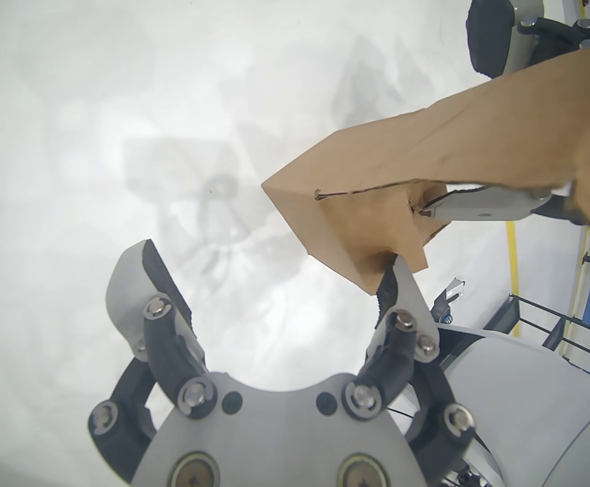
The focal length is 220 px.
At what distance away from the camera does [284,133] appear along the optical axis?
160 millimetres

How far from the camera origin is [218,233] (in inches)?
6.41

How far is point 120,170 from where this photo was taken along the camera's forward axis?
0.13m

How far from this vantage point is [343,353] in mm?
270

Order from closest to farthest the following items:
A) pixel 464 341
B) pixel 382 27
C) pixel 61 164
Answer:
pixel 61 164, pixel 382 27, pixel 464 341

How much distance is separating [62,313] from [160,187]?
0.351 feet

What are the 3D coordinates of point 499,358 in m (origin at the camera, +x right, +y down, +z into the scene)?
(0.380, 0.193, 0.355)

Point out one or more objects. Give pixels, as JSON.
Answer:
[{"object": "carton", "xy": [461, 143]}]

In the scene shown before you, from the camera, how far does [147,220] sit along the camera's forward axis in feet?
0.47

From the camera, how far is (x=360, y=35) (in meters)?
0.16

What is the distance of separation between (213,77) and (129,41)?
0.05m

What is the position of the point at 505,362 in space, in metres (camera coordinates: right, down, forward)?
(0.380, 0.195, 0.343)

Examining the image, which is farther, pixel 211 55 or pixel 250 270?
pixel 250 270

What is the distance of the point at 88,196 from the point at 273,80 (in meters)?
0.14

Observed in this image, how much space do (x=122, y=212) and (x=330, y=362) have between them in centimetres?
26.1

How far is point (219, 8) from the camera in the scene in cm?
12.1

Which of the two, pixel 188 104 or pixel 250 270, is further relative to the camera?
pixel 250 270

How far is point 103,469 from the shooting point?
189mm
